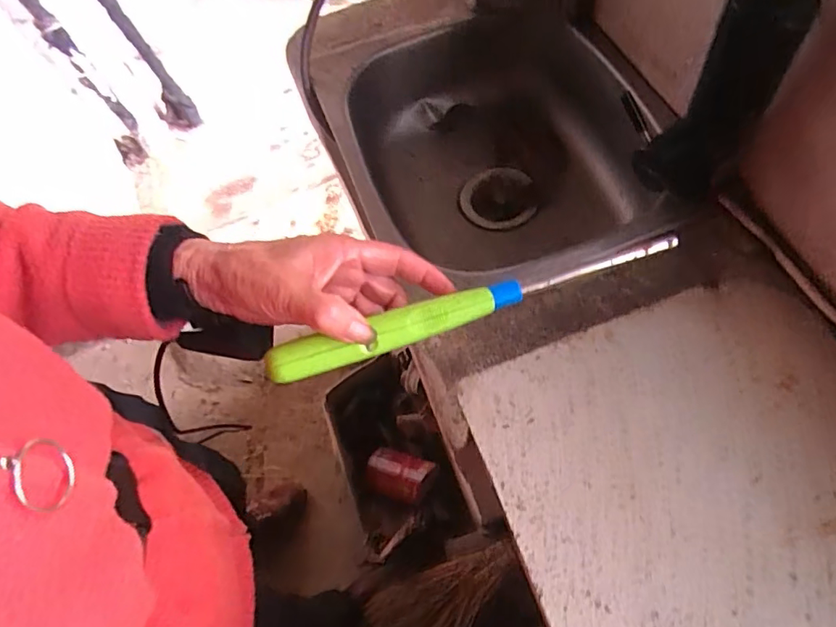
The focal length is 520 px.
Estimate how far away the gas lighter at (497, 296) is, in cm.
32.6
